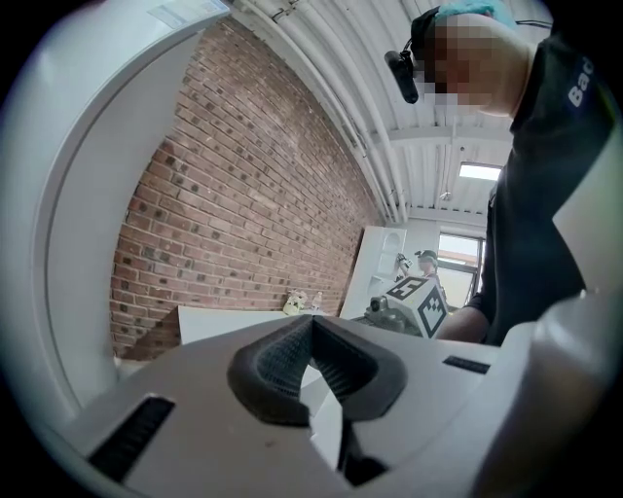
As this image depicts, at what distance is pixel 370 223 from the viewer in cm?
245.4

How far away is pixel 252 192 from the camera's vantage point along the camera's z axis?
799 mm

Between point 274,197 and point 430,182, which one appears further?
point 430,182

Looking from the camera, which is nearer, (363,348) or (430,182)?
(363,348)

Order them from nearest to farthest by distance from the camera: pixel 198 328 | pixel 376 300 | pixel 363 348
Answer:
pixel 363 348
pixel 376 300
pixel 198 328

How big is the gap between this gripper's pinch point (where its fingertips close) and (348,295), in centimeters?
199.0

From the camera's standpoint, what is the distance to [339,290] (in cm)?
188.8

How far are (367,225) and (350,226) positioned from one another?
0.63 meters

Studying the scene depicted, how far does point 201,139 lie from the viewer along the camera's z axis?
1.706 ft

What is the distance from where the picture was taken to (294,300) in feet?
3.56

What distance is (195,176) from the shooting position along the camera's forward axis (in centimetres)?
55.1

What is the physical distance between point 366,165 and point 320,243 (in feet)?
4.29

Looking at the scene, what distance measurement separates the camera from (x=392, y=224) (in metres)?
3.15

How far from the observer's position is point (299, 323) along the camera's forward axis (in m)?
0.10

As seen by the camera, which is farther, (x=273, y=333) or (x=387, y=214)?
(x=387, y=214)

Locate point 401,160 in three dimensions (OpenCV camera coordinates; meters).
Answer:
(1.392, -1.348, 1.878)

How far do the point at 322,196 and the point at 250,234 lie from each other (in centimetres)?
77.8

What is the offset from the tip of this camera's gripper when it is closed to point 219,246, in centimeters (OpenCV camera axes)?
(-49.8, -5.3, 59.5)

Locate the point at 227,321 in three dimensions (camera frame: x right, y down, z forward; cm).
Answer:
(-44.4, 39.5, 66.0)

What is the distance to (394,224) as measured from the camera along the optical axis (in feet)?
10.26

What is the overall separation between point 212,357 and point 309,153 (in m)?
1.34

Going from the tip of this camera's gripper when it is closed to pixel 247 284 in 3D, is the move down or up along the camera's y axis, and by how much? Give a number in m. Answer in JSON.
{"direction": "down", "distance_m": 0.186}

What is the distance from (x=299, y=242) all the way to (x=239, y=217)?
1.716 ft

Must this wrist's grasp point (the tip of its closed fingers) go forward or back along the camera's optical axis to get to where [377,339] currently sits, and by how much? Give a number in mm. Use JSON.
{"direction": "back", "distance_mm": 38}

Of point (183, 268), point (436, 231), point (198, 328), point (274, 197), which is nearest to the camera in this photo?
point (198, 328)

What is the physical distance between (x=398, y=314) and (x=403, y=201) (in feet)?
9.02

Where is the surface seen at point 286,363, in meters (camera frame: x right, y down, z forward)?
(-0.015, 0.072, 0.076)
